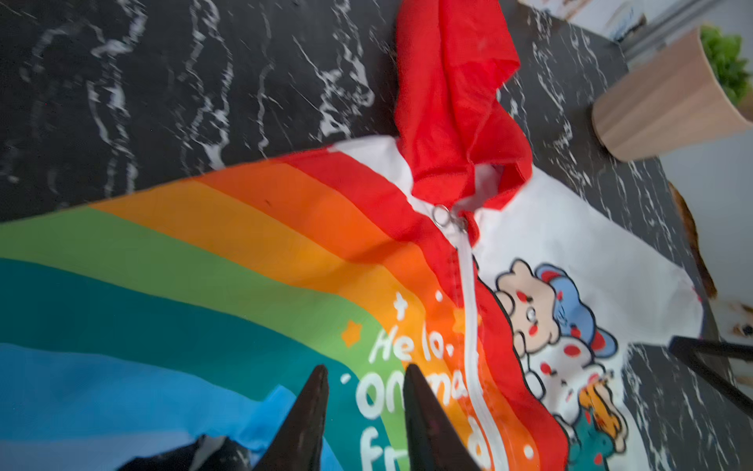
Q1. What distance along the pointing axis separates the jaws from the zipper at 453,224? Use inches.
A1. 6.3 inches

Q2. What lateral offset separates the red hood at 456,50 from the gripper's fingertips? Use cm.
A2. 8.7 centimeters to the right

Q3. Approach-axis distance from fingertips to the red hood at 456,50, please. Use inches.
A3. 9.8 inches

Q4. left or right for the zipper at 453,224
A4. right

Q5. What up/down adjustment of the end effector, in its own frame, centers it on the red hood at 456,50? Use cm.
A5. 12.0 centimeters up

